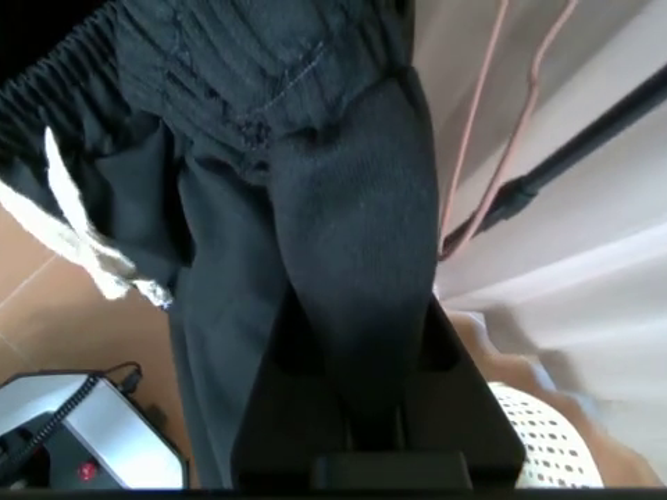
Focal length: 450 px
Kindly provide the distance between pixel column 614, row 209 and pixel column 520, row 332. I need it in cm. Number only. 58.1
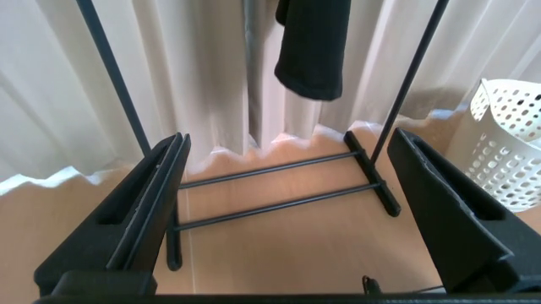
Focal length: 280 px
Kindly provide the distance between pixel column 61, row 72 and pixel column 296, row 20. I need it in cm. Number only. 72.5
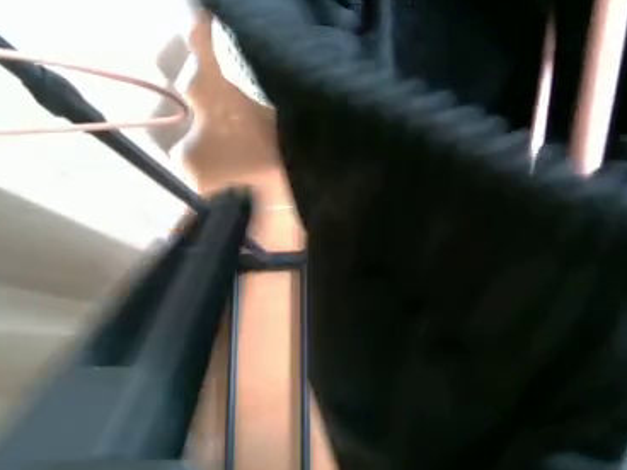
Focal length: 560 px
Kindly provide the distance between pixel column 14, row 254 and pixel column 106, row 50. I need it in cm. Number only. 43.4
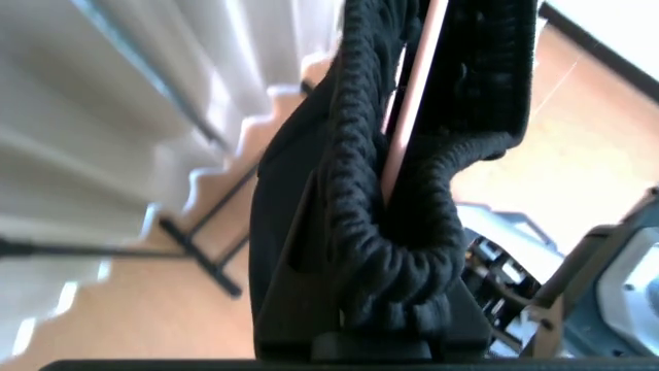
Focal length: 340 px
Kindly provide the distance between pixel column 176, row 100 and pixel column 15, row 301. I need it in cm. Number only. 74.9
